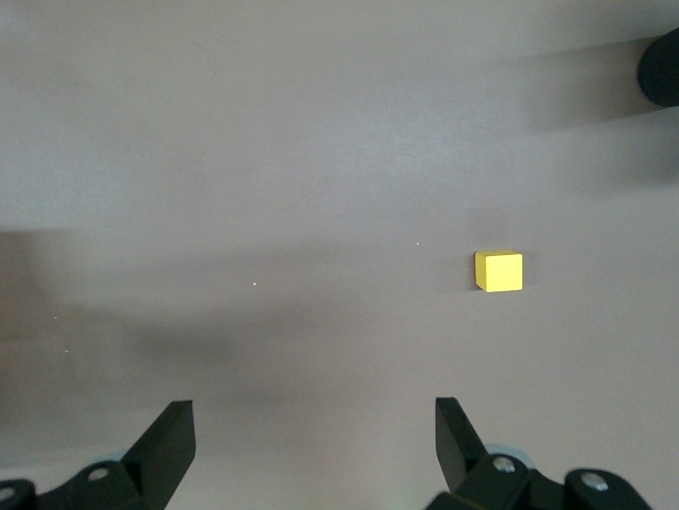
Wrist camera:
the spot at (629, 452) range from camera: 0.641m.
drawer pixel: Drawer not visible.
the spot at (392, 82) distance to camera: 0.564m.
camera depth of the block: 0.553m.
